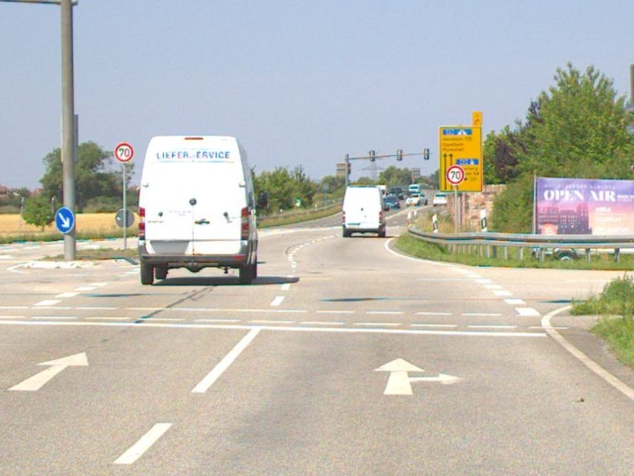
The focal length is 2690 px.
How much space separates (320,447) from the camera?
1750cm

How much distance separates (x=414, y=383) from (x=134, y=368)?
300 cm

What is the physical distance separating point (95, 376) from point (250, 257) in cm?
2274

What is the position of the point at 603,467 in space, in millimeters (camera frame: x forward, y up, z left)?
(16099, -1372, -1723)

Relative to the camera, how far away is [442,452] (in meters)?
17.0

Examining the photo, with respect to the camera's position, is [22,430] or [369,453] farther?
[22,430]

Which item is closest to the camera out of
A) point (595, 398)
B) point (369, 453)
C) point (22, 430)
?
point (369, 453)

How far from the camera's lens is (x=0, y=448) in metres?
17.2

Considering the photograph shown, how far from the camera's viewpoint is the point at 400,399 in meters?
21.5

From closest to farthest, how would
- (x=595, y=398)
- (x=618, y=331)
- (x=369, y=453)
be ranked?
(x=369, y=453), (x=595, y=398), (x=618, y=331)

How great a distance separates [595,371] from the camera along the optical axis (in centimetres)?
2532

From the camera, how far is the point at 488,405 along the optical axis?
20878 mm

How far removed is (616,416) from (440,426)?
1.59 meters

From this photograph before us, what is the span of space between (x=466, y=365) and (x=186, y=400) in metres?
5.35

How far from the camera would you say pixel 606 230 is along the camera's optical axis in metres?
65.2

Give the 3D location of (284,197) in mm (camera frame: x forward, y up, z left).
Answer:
(50508, 753, 616)

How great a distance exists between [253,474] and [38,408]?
15.8 feet

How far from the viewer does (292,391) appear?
2238 cm

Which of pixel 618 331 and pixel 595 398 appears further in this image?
pixel 618 331

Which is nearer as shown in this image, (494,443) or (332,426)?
(494,443)

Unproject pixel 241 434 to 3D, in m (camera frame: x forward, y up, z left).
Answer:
(18.17, -1.32, 0.51)

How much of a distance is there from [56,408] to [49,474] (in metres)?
4.61

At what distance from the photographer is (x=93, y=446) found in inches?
681
